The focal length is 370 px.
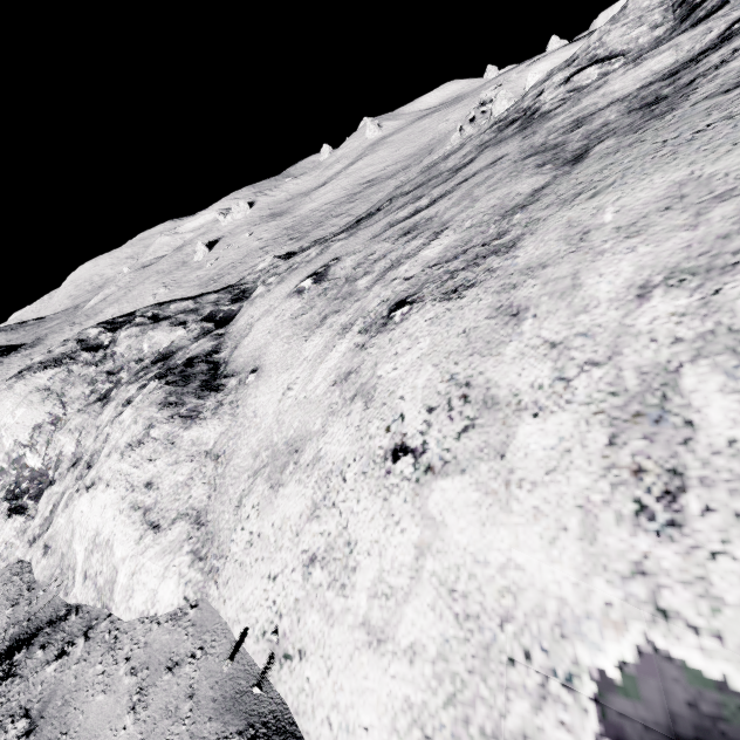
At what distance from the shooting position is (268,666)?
205 cm

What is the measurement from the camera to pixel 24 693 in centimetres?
290

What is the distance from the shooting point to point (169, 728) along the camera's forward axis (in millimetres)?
2079

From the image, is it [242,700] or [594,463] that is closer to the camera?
[594,463]

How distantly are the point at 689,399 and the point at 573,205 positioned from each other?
157 cm

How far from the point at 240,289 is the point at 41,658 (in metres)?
6.44

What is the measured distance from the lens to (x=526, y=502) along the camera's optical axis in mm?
1534

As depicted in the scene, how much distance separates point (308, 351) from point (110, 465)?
2595 millimetres

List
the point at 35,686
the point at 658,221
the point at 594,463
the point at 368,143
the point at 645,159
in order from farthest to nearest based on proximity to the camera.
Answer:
the point at 368,143 > the point at 35,686 > the point at 645,159 > the point at 658,221 > the point at 594,463

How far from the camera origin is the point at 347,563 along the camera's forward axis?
2011mm

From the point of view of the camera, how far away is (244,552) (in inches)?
103

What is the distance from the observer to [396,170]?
47637 millimetres

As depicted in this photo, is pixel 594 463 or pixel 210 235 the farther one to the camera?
pixel 210 235

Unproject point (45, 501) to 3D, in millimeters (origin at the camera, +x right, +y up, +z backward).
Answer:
(-4597, -1861, -5288)

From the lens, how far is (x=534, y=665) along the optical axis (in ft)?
4.34

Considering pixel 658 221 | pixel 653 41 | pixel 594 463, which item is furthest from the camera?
pixel 653 41

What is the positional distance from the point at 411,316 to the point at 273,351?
2.01 metres

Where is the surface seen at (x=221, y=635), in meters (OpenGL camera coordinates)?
(-0.93, -1.67, -2.35)

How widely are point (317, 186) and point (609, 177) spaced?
68894 mm

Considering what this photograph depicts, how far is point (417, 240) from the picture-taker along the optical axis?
3.80 meters

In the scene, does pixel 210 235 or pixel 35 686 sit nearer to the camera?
pixel 35 686

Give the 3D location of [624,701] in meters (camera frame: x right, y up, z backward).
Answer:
(0.79, -1.04, -1.17)

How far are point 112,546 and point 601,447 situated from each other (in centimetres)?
395
